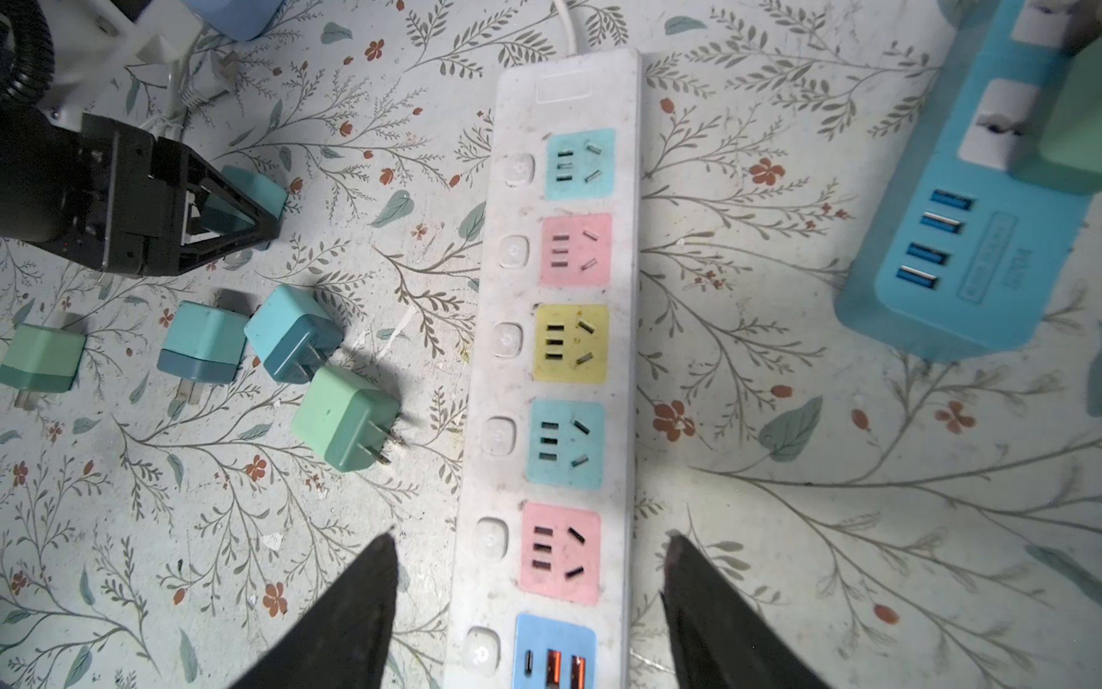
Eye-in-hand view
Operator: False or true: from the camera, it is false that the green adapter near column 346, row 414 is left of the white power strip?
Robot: false
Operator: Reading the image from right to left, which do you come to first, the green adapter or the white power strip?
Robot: the white power strip
